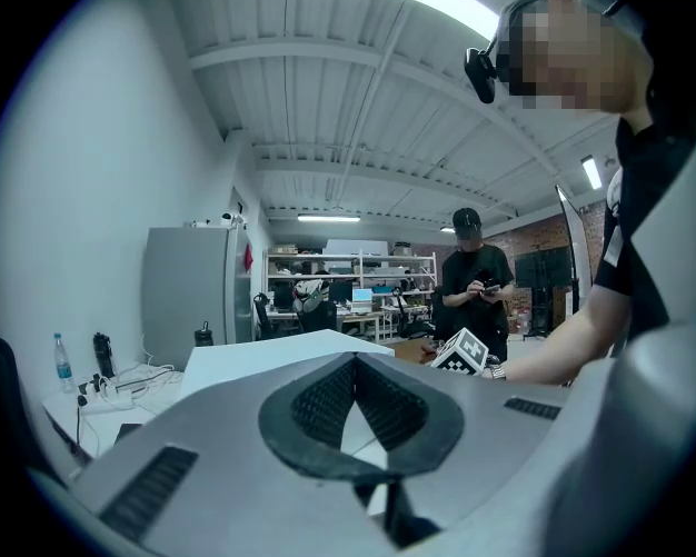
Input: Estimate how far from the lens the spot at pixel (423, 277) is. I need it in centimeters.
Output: 413.8 cm
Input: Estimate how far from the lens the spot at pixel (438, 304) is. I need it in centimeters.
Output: 177.3 cm
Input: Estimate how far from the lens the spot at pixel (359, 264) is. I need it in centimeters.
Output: 358.2 cm
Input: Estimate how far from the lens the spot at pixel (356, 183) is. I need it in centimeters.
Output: 261.6 cm
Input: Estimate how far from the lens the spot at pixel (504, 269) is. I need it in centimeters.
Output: 85.3 cm
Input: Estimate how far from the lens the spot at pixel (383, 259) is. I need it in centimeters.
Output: 380.0 cm
